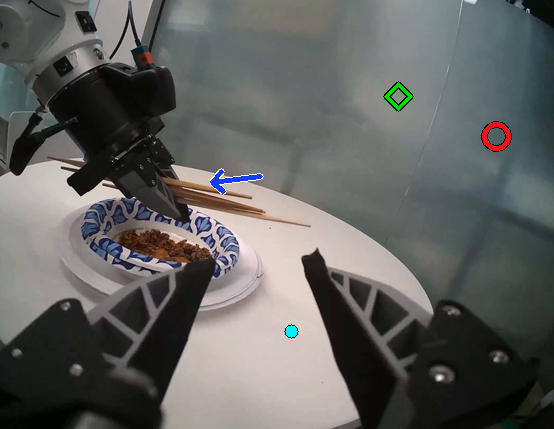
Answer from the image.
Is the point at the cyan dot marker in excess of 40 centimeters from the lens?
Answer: No.
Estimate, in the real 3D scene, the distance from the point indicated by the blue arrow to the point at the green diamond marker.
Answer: Estimated: 72 centimeters.
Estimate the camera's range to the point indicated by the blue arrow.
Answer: That's 82 centimeters.
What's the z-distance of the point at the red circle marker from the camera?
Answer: 77 centimeters.
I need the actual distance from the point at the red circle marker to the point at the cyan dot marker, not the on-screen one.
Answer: About 97 centimeters, straight-line.
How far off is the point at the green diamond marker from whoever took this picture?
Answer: Its depth is about 86 centimeters.
